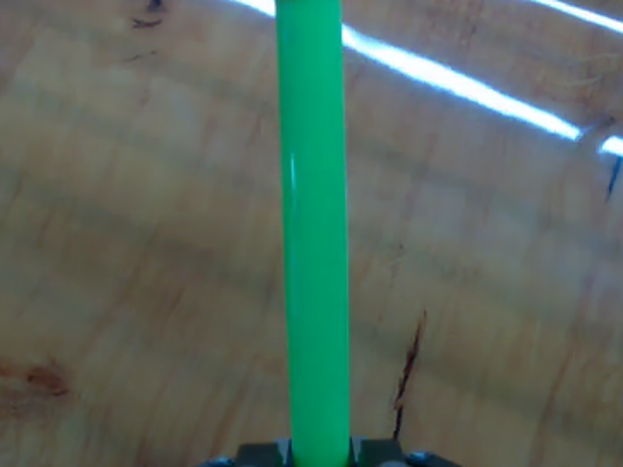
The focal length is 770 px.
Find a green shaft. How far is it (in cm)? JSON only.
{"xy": [311, 7], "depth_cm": 13.9}
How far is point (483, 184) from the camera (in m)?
0.35
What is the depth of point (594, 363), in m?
0.33
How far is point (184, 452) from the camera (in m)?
0.31
